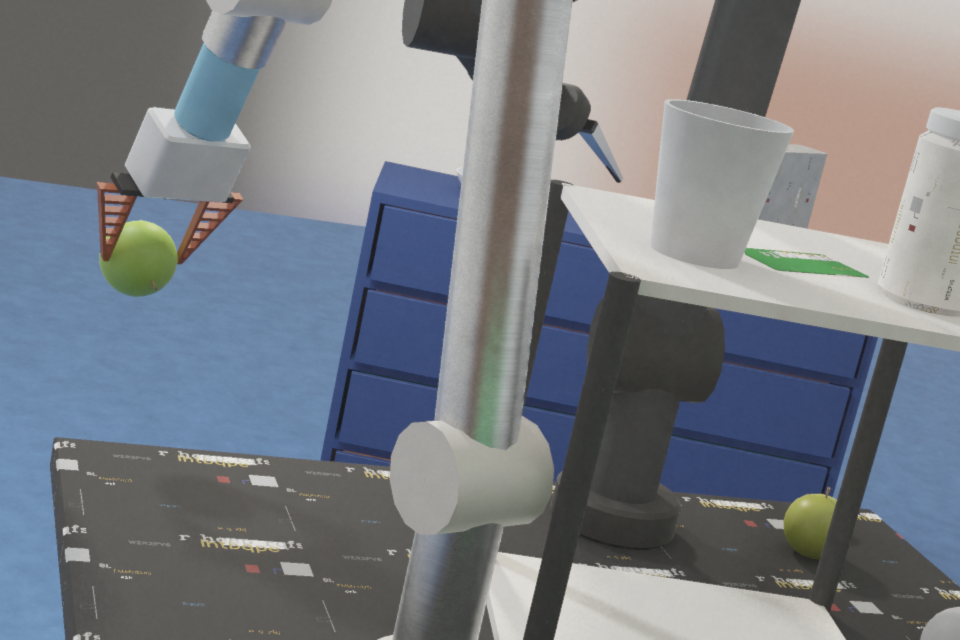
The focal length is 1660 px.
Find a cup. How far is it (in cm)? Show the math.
Location: (713, 181)
Opposite edges: (658, 172), (765, 199)
Span in pixels = √((765 − 658)² + (199 − 172)²) = 110 px
Real span ≈ 7.2 cm
Depth = focal length × real span ÷ span in pixels = 1660 × 7.2 ÷ 110 = 108.7 cm
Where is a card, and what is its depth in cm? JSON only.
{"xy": [801, 262], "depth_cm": 117.2}
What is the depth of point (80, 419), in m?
3.645
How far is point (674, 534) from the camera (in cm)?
151.1
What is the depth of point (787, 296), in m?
1.061
